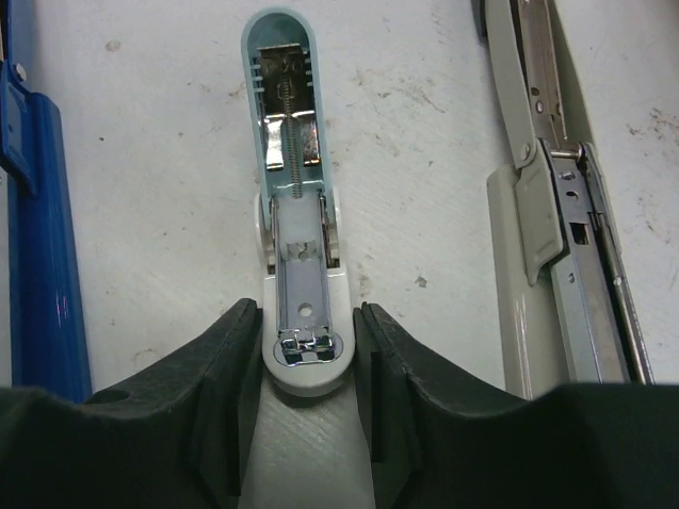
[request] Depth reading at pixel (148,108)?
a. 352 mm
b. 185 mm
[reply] b.
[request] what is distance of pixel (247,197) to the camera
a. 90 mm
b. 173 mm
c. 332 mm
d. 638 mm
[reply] b.
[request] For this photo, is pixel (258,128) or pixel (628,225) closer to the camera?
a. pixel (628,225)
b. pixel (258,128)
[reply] b.
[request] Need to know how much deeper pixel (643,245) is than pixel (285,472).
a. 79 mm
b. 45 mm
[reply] b.
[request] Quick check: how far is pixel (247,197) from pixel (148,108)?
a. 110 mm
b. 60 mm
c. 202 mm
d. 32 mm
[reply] b.
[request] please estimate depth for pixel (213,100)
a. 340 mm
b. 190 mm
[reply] b.
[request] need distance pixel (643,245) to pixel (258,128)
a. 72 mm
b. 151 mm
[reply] b.
